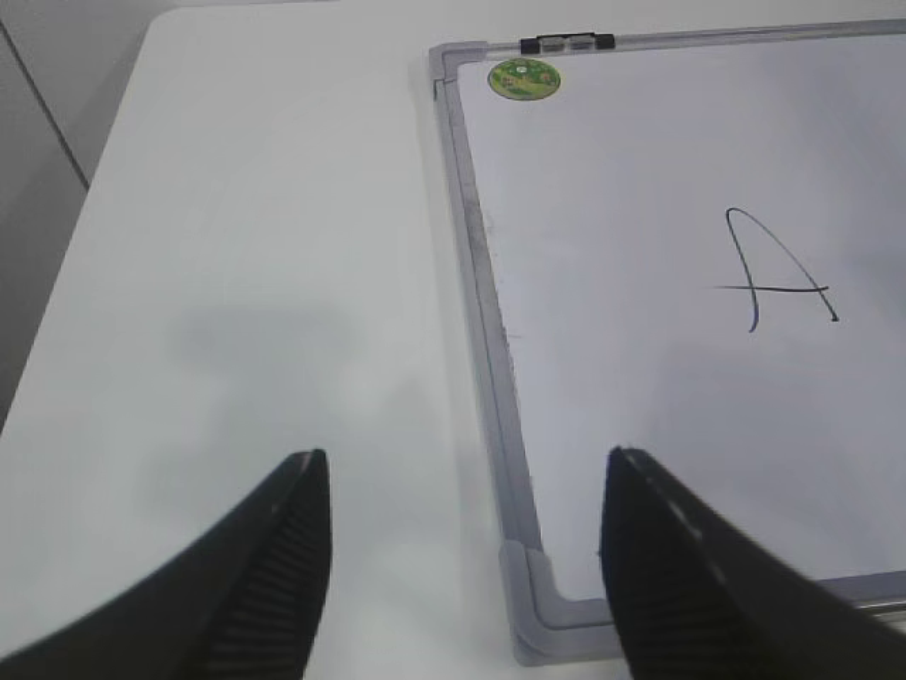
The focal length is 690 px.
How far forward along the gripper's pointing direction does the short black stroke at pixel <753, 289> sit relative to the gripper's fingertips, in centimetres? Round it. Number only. 27
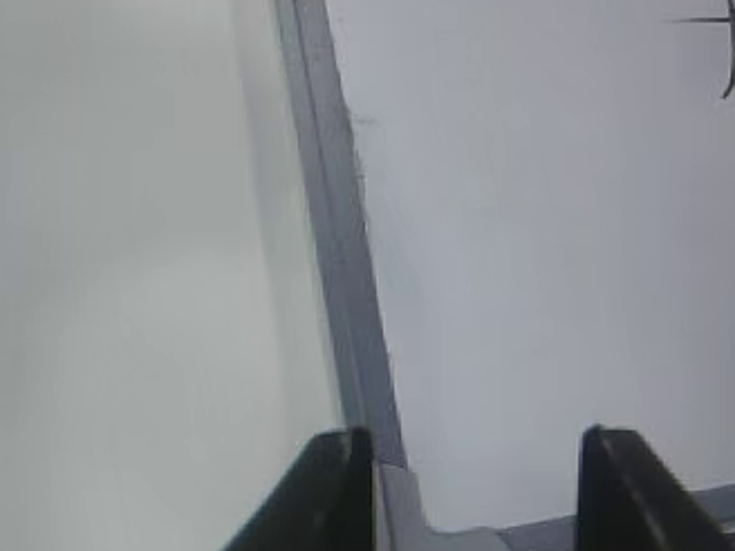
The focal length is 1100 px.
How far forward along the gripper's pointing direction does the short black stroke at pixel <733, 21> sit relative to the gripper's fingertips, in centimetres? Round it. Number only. 30
